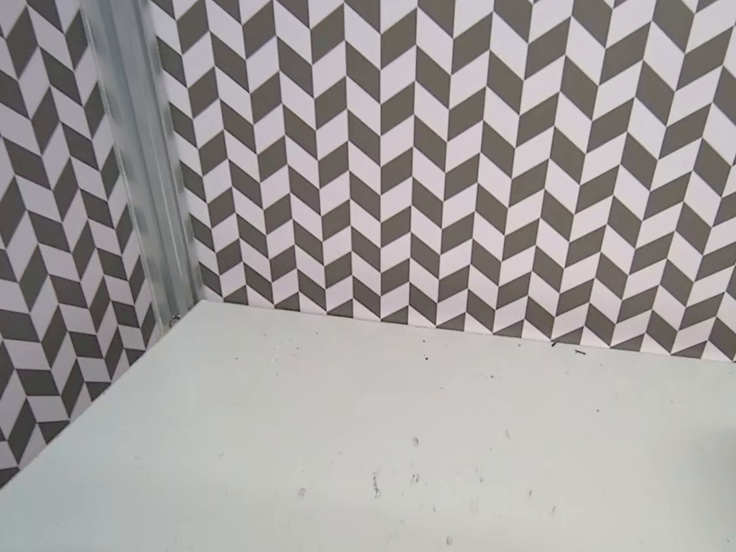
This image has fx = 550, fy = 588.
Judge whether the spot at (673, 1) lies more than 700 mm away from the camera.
No.
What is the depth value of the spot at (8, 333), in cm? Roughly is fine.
37 cm.
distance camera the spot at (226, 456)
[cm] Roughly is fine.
32 cm.
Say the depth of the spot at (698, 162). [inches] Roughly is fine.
17 in.
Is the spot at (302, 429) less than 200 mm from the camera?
No.
